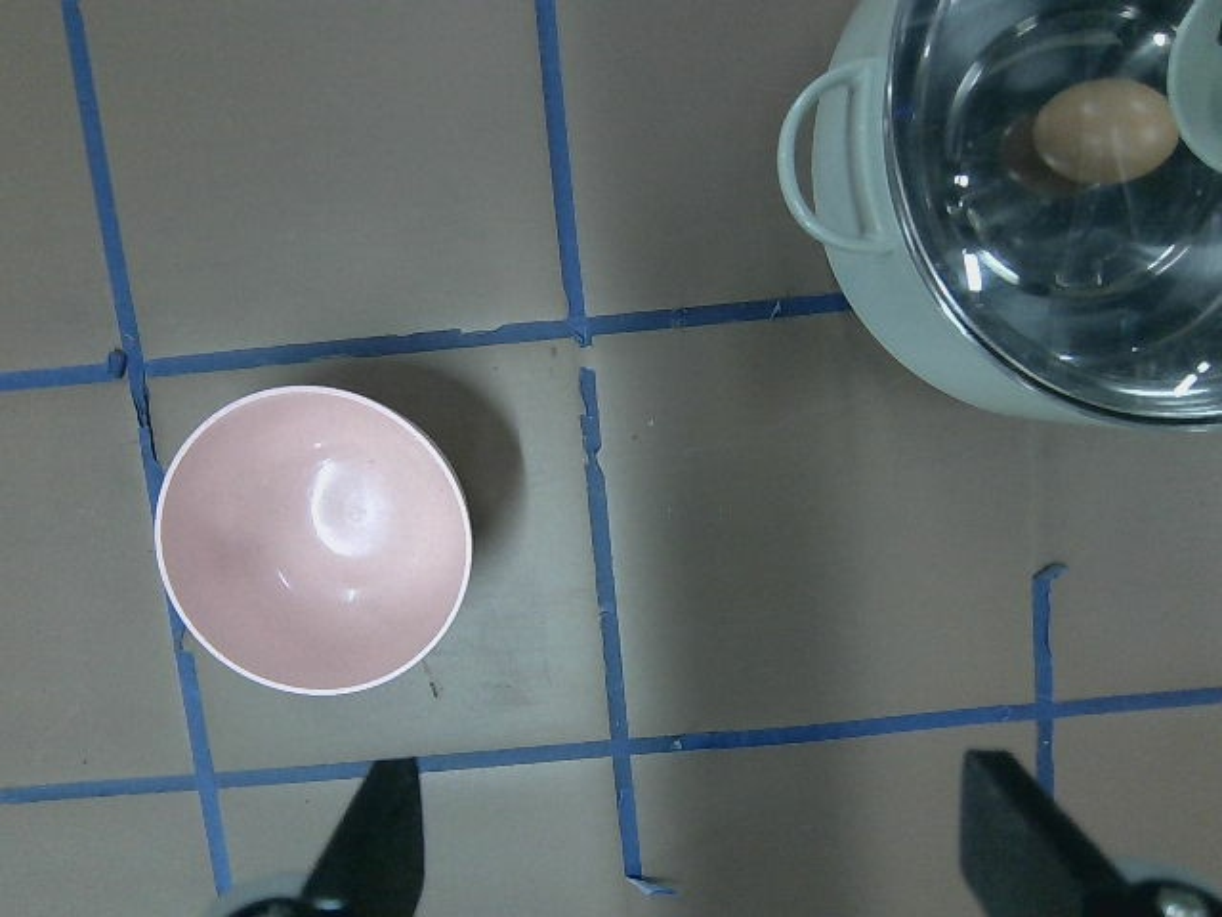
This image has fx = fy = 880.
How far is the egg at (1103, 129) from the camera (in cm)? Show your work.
Actual span ≈ 4.5 cm
Endpoints: (1089, 80), (1119, 183)
Span in the image = √((1119 - 1089)² + (183 - 80)²) = 107 px
Distance from the camera = focal length × actual span / span in the image = 880 × 4.5 / 107 = 37.0 cm
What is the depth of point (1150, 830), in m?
0.508
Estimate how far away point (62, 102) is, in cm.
45.1
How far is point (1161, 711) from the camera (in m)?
0.497
